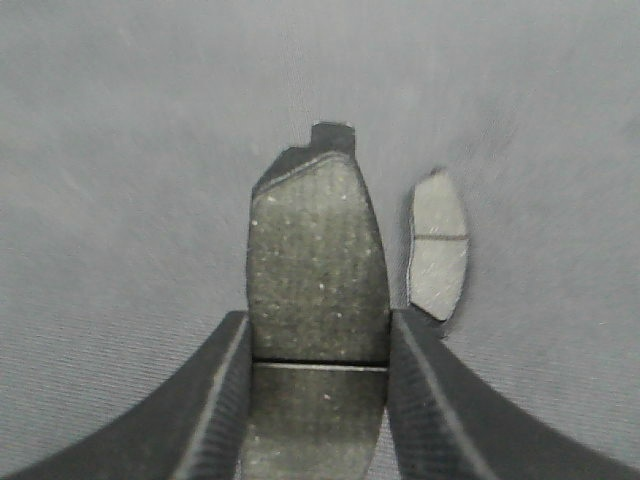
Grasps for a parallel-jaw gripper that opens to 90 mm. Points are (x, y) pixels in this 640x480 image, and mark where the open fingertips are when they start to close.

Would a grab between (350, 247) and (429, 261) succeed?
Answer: No

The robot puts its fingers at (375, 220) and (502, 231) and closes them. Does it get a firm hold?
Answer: Yes

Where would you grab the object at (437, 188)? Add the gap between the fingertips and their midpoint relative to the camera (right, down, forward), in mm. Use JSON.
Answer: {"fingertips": [[393, 244], [483, 251]], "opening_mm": 57, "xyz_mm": [78, 16, 325]}

